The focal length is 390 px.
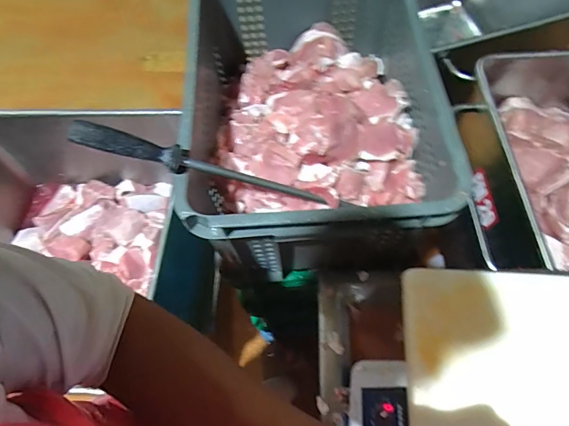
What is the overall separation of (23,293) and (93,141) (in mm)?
234

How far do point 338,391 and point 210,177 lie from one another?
352 millimetres

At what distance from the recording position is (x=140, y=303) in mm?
335

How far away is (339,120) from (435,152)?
0.452 feet

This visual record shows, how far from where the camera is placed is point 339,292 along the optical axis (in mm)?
576

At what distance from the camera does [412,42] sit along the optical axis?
1.996 feet

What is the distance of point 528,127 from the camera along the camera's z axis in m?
0.929

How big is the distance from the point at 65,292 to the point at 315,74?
0.554m

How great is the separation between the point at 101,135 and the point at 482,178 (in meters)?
0.861

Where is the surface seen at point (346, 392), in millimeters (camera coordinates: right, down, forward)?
(80, 232, 502)

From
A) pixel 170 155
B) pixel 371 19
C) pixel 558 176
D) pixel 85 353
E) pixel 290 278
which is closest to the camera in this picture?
pixel 85 353

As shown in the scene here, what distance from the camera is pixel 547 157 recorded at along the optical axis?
33.50 inches

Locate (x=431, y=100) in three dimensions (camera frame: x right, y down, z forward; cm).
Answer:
(20.2, -15.5, 53.6)

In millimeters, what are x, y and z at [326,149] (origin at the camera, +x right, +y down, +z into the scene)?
(57, -86, 522)

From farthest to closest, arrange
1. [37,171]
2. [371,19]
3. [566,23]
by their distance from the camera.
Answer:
[37,171], [566,23], [371,19]

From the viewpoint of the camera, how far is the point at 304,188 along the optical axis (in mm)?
546

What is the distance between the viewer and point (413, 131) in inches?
22.91

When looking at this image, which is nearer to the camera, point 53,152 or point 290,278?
point 290,278

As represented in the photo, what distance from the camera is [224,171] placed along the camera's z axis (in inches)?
19.71

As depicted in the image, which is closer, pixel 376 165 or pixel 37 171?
pixel 376 165

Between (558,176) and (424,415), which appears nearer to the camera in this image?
(424,415)

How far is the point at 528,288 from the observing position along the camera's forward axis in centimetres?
39.6

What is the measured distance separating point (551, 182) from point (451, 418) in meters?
0.766
